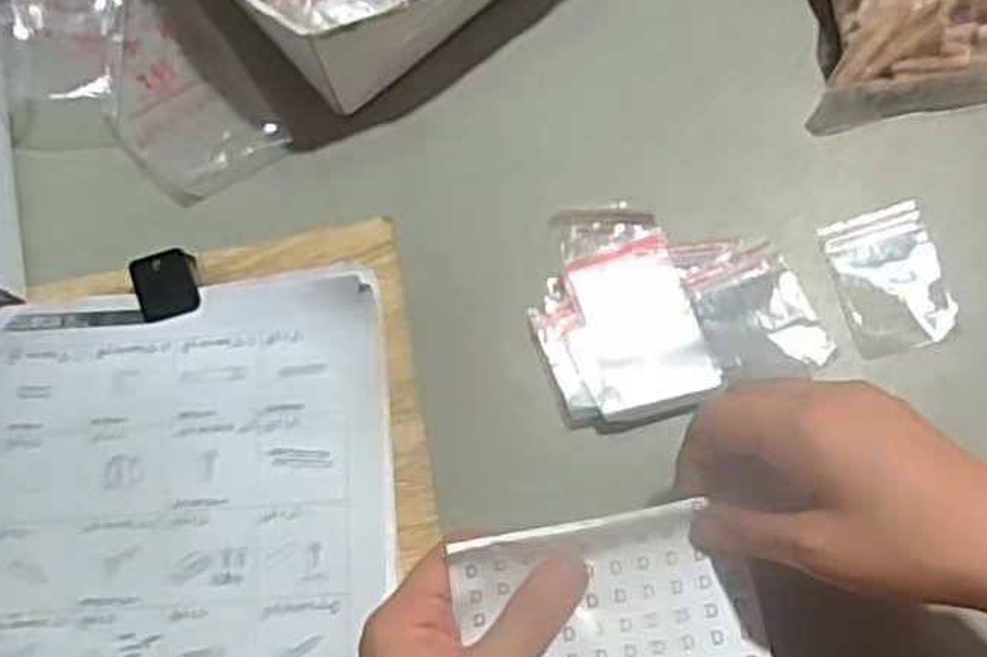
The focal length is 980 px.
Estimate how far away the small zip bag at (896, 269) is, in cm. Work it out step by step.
Opposite edges: (868, 212), (916, 350)
Real span ≈ 7.1 cm
Span in the image = √((916 - 868)² + (350 - 212)²) = 146 px
Distance = focal length × real span / span in the image = 980 × 7.1 / 146 = 47.7 cm
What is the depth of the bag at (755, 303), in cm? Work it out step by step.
Opposite edges: (731, 242), (784, 375)
Real span ≈ 6.9 cm
Span in the image = √((784 - 731)² + (375 - 242)²) = 143 px
Distance = focal length × real span / span in the image = 980 × 6.9 / 143 = 47.3 cm
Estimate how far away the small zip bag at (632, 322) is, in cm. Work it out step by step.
Opposite edges: (614, 221), (676, 410)
Real span ≈ 9.5 cm
Span in the image = √((676 - 614)² + (410 - 221)²) = 199 px
Distance = focal length × real span / span in the image = 980 × 9.5 / 199 = 46.8 cm
